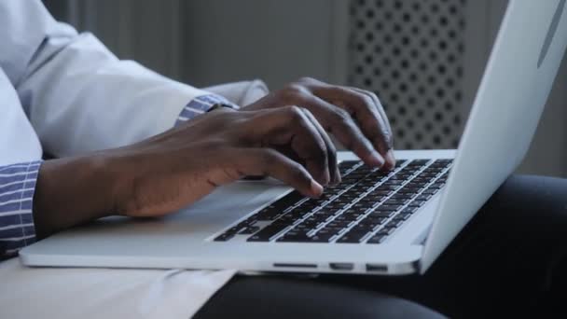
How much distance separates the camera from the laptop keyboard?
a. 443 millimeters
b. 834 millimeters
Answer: b
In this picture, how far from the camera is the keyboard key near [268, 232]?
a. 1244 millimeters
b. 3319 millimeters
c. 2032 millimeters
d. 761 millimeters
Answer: d
